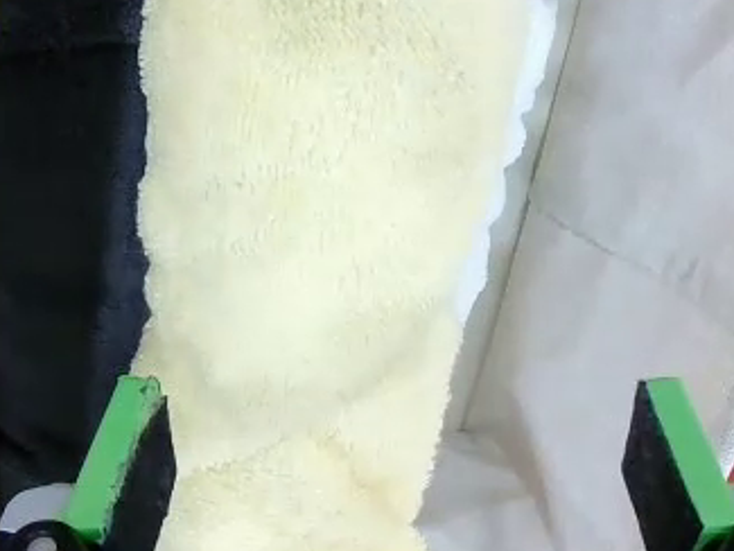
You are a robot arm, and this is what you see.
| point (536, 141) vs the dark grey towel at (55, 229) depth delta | 12.0 cm. |
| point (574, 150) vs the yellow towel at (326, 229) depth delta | 14.5 cm. |
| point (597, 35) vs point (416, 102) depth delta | 14.0 cm. |
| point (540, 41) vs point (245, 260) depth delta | 13.9 cm. |
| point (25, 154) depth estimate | 18.5 cm. |
